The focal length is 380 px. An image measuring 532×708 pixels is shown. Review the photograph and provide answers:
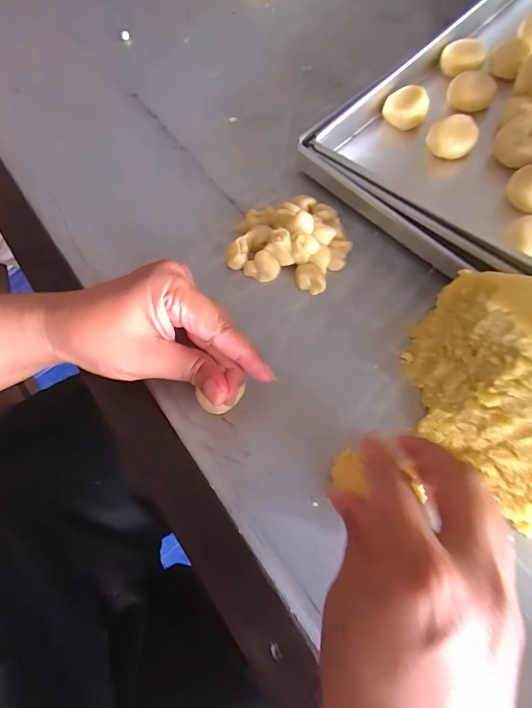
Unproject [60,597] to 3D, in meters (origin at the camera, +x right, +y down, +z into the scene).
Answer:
(-0.160, 0.189, 0.297)

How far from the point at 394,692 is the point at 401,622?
0.02m

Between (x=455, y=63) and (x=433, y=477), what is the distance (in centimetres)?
40.7

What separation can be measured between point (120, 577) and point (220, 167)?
39.3cm

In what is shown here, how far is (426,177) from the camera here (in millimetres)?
356

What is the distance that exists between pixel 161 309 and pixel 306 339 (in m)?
0.12

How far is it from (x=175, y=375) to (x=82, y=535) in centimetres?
21.0

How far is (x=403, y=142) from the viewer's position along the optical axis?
0.38 metres

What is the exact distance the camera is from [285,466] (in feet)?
0.89

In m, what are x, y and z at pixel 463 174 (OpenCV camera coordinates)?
(0.175, -0.159, 0.338)

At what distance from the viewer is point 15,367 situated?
25.8cm

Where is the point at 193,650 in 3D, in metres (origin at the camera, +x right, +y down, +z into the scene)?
(-0.063, 0.260, 0.334)

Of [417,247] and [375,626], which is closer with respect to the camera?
[375,626]

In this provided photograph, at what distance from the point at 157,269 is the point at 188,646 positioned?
0.33 meters

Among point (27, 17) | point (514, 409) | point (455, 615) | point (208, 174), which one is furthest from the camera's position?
point (27, 17)

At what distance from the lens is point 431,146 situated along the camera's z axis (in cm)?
33.6

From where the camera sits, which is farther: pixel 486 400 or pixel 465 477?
pixel 486 400

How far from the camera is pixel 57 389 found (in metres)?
0.45

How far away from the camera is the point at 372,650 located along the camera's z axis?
146 mm

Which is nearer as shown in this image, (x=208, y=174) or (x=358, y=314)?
(x=358, y=314)

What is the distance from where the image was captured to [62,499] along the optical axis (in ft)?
1.15

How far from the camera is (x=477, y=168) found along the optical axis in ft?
1.10

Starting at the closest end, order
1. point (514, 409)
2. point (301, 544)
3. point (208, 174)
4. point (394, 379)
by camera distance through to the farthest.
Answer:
point (514, 409)
point (301, 544)
point (394, 379)
point (208, 174)
